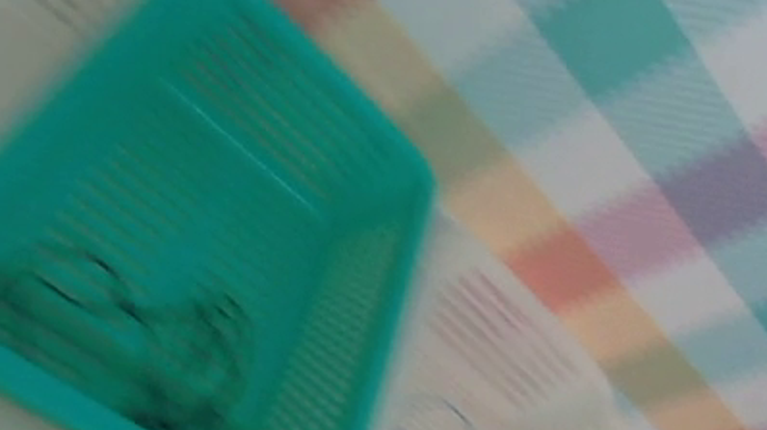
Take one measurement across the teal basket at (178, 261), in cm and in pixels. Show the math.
True size ≈ 26.0 cm
Edge pixels: (35, 113), (371, 425)
Size in the image = √((371 - 35)² + (425 - 113)²) = 459 px
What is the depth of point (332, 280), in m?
0.613
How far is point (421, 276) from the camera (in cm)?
59.6
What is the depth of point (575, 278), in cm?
73.3
